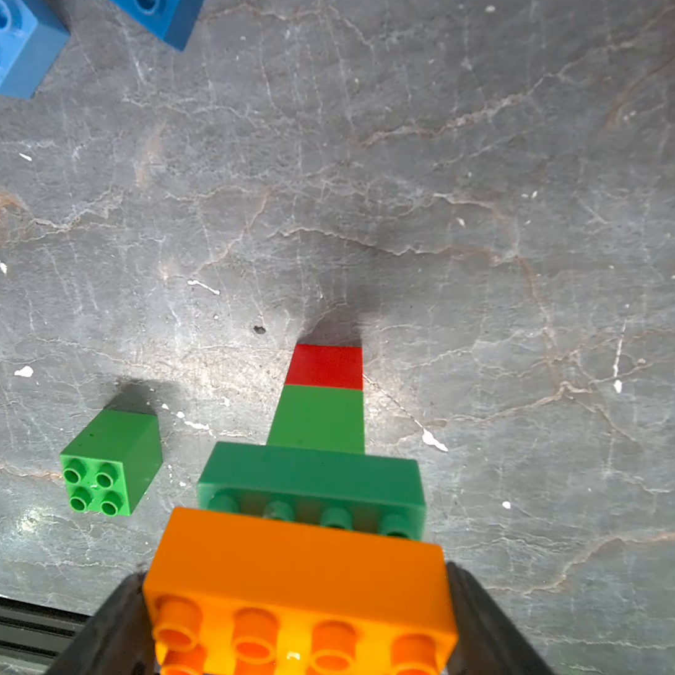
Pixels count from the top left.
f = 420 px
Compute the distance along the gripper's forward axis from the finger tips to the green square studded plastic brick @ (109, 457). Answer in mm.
About 93 millimeters
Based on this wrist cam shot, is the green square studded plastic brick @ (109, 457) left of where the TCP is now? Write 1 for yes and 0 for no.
1
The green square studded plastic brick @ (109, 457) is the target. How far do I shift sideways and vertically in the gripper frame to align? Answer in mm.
Left by 90 millimeters and down by 39 millimeters
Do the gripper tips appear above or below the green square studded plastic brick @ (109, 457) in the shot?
Below
